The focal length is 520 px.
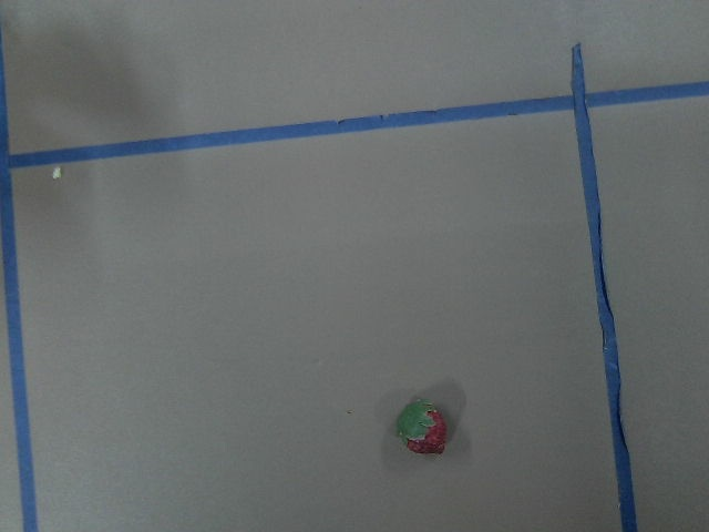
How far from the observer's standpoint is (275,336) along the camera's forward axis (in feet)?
1.155

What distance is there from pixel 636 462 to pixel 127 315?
1.176ft

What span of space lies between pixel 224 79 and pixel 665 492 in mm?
410

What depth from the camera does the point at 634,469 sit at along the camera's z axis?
1.130ft

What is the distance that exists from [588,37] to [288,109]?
0.212 meters

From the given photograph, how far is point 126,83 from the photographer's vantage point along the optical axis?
0.358 m

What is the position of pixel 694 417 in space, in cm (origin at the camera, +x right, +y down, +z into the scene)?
(22.8, 9.9, 34.4)

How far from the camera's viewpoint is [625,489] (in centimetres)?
34.4

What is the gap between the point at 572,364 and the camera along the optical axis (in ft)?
1.139

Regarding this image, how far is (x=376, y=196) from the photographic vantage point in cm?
35.3

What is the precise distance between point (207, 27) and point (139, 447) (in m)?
0.293

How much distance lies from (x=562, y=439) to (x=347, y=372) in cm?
15.1

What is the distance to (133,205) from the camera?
356 mm

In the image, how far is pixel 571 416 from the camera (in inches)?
13.63

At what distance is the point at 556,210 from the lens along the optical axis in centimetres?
35.0

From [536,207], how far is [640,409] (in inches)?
6.00

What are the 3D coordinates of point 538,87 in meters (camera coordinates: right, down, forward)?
(0.126, -0.124, 0.352)

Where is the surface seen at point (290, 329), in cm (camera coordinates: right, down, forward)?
(-4.4, 4.1, 35.2)
